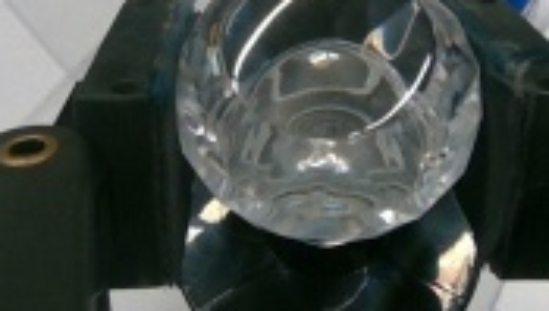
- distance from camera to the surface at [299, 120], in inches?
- I'd say 3.7 in.
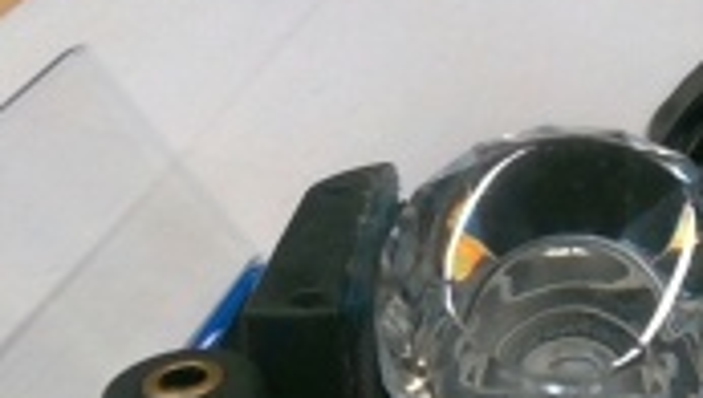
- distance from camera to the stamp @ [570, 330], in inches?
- I'd say 3.6 in.
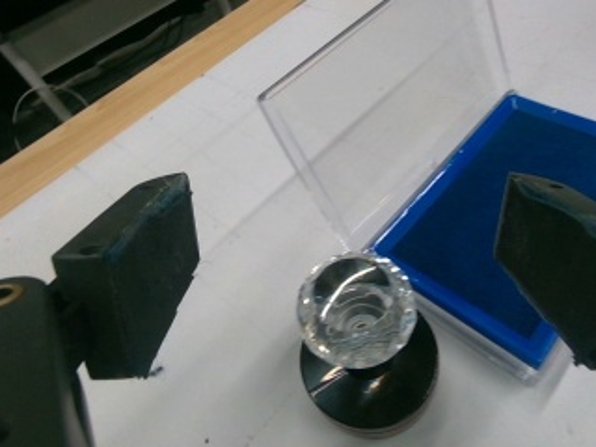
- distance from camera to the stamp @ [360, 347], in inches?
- I'd say 4.4 in.
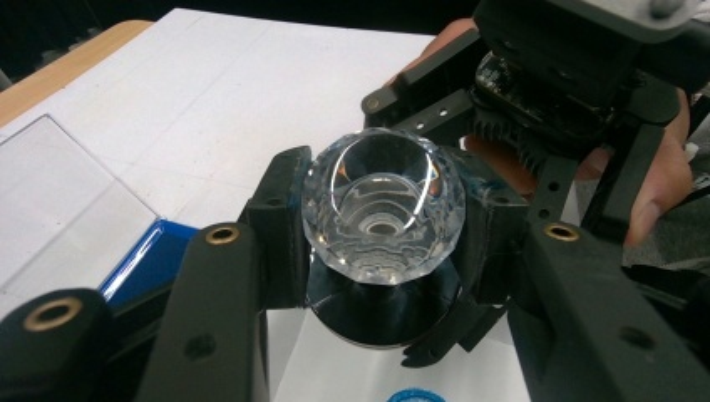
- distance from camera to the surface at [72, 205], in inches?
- I'd say 10.6 in.
